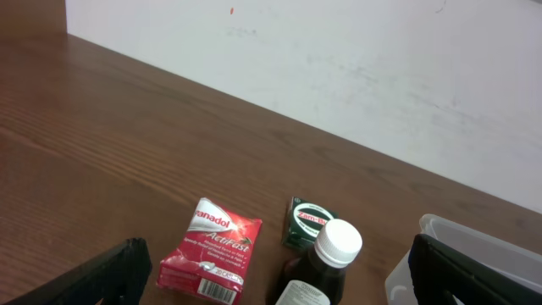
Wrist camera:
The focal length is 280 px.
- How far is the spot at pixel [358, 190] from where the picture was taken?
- Estimated at 47.1cm.
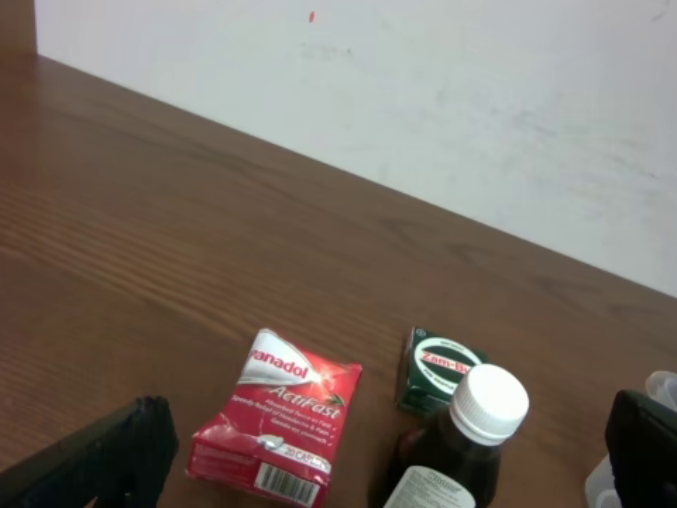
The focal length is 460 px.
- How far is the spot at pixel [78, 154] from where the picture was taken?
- Estimated at 48.3cm.
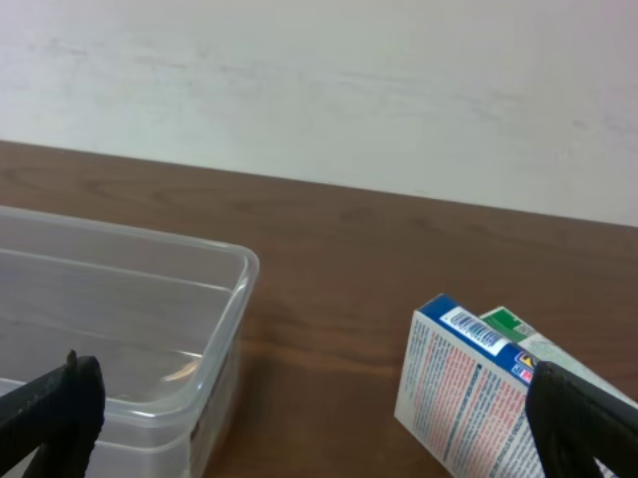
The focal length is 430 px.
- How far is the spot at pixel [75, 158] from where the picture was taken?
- Estimated at 61.7cm.
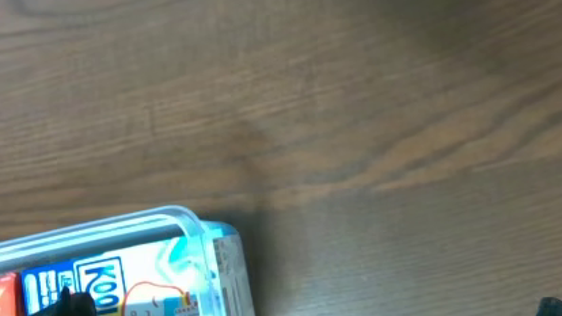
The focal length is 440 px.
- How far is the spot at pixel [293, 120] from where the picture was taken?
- Estimated at 35.3cm.
